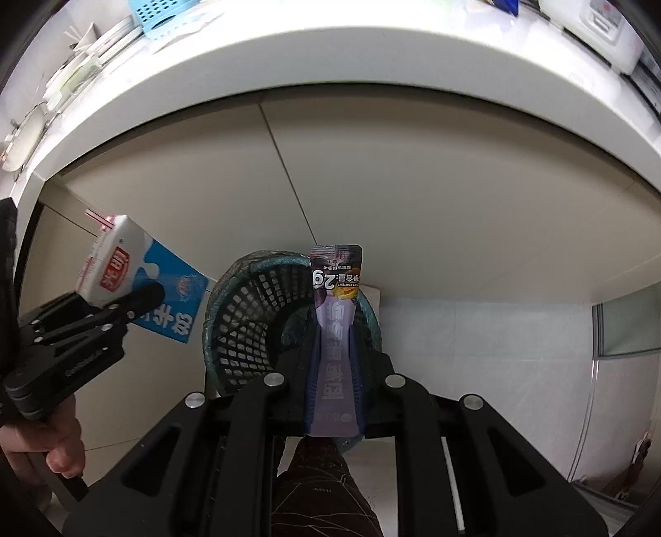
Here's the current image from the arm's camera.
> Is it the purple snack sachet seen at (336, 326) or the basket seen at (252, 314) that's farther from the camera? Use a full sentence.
In terms of distance to the camera, between the purple snack sachet seen at (336, 326) and the basket seen at (252, 314) the larger belongs to the basket.
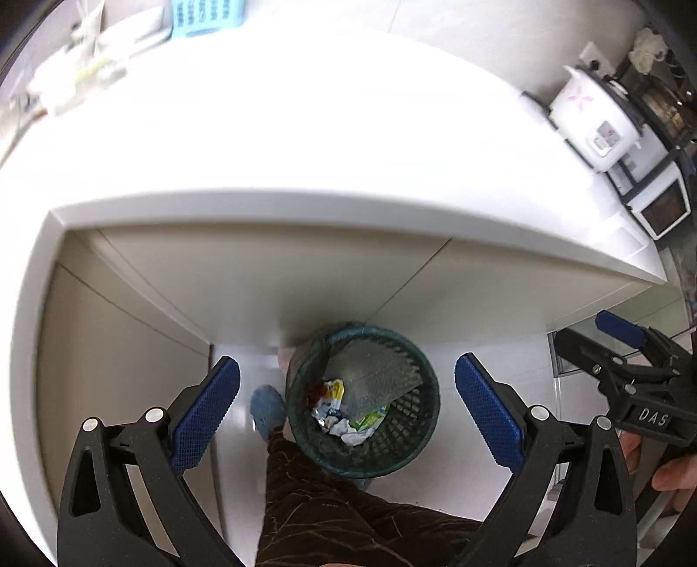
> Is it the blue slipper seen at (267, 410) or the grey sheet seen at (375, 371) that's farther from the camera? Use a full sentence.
In terms of distance to the camera, between the blue slipper seen at (267, 410) and the grey sheet seen at (375, 371) the larger belongs to the blue slipper.
